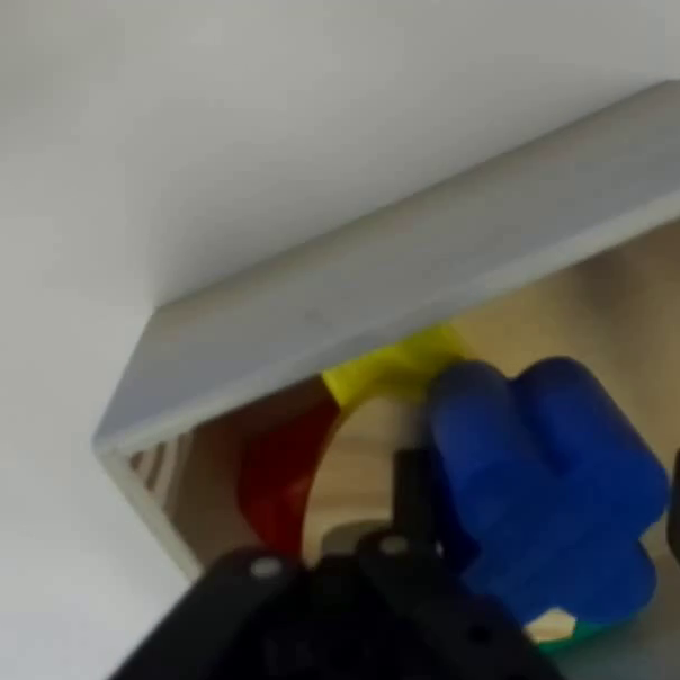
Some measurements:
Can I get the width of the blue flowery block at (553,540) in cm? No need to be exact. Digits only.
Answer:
4
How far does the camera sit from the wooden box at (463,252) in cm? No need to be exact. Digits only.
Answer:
15
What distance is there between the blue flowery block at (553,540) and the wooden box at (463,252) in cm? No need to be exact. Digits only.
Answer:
5
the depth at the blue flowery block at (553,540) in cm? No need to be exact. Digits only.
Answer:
14
